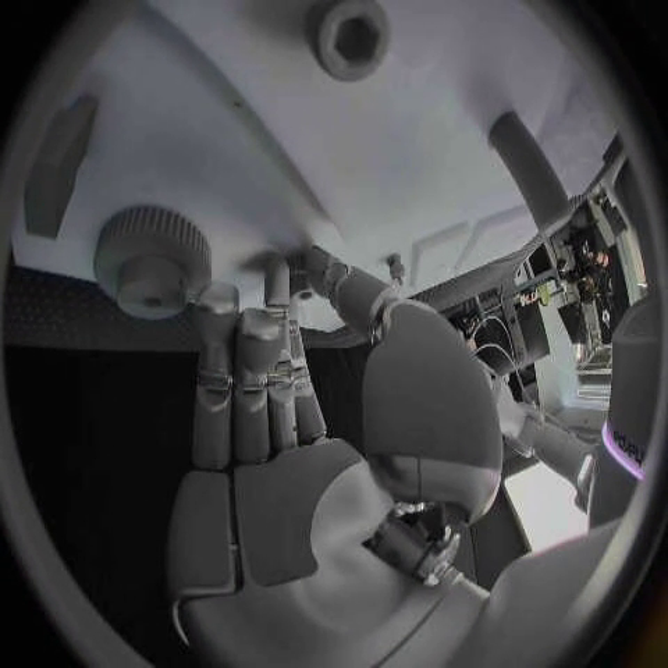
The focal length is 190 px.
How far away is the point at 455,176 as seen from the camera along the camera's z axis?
2.90 inches

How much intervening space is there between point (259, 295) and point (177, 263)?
82 mm

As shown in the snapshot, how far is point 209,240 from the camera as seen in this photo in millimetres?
80

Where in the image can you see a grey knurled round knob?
(149, 259)

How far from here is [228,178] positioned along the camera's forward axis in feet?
0.188

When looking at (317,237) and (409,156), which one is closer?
(409,156)

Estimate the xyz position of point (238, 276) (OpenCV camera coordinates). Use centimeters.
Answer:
(-6.0, -3.1, 11.6)

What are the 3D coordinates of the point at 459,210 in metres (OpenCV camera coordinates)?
(0.096, -0.071, 0.106)

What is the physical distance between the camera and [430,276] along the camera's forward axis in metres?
0.213

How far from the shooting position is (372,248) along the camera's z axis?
0.449ft

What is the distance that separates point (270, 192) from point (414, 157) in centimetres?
6.3

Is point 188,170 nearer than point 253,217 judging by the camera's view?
Yes

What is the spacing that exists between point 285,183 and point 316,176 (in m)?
0.016

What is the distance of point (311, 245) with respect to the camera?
0.115m

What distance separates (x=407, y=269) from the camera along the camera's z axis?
0.621 feet

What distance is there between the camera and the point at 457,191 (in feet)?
0.282

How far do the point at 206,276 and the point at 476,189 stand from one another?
16.7 centimetres
